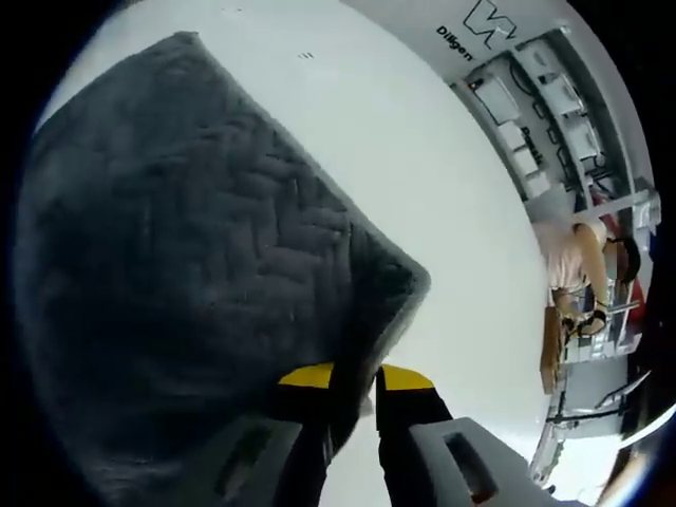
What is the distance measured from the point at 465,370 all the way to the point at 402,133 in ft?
0.92

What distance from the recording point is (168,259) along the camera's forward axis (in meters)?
0.07

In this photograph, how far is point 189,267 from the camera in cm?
8.1

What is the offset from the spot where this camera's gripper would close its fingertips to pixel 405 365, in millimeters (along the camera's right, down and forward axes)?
(30, 24, 27)

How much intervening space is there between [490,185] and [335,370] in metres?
0.48

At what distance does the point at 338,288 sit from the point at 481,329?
0.695 ft

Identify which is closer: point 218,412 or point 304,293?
point 218,412

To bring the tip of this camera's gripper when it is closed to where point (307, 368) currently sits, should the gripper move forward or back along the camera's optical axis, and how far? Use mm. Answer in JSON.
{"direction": "back", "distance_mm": 35}

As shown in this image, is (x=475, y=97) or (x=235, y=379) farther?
(x=475, y=97)

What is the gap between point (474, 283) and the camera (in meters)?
0.24

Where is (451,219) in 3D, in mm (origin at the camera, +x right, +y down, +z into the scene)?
(117, -51, 239)

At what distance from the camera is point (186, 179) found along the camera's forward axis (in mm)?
85

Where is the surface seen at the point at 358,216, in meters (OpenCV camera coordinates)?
(0.005, -0.031, 0.144)

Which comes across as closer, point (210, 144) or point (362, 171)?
point (210, 144)

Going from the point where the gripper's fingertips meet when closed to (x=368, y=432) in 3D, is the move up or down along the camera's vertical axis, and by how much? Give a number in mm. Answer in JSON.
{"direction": "down", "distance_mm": 65}

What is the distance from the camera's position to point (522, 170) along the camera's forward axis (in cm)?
143.4

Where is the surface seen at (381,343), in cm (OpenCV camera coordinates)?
(1.5, 3.9, 10.3)

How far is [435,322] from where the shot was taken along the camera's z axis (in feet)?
0.60

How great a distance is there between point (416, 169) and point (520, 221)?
0.52 meters

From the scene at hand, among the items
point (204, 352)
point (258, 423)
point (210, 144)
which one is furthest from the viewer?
point (210, 144)

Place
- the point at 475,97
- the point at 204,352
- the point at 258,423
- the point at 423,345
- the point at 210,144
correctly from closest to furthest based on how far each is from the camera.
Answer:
the point at 258,423, the point at 204,352, the point at 210,144, the point at 423,345, the point at 475,97

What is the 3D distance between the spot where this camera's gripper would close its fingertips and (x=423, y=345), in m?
0.07

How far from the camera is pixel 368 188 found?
0.563ft

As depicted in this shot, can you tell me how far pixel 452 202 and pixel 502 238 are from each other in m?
0.19

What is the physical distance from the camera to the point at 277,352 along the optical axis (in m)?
0.10

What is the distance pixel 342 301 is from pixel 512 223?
52.8 centimetres

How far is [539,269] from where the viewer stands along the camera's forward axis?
594mm
